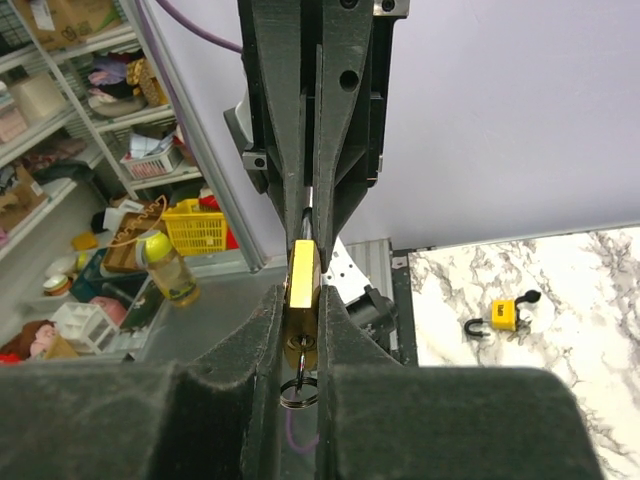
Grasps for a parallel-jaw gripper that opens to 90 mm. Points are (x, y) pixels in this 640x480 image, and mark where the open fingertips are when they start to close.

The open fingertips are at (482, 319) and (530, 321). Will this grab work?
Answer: Yes

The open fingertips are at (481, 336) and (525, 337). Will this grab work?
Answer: No

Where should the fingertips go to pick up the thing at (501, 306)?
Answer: [[485, 318], [527, 321]]

